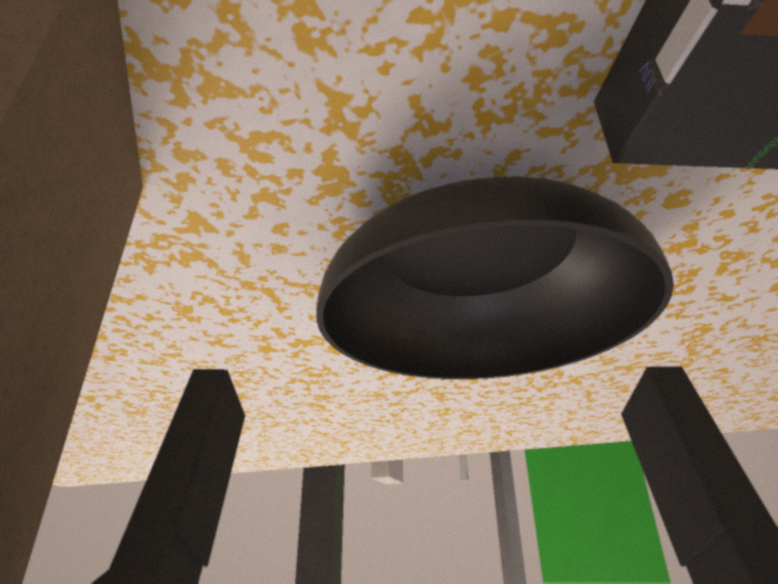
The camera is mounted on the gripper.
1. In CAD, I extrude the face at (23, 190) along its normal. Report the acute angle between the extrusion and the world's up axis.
90°
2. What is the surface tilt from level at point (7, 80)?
90°
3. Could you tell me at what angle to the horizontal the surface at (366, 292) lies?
40°
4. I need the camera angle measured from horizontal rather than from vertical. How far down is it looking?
29°
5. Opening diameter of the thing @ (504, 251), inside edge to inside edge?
12.0 centimetres
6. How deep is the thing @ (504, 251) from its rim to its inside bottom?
3.2 centimetres
